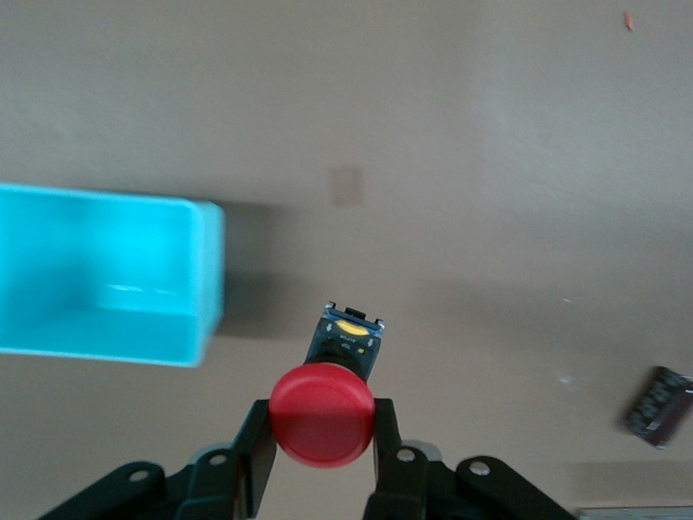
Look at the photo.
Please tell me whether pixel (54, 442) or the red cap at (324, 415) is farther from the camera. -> Pixel (54, 442)
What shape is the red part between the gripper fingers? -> It is round.
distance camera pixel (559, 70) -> 30.2 centimetres
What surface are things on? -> A plain greyish surface
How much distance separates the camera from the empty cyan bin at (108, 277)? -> 34.4 centimetres
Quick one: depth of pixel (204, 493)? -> 9.6 centimetres
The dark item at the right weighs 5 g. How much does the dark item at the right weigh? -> The dark item at the right weighs 5 g.
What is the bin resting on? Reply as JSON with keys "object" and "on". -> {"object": "bin", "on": "grey surface"}
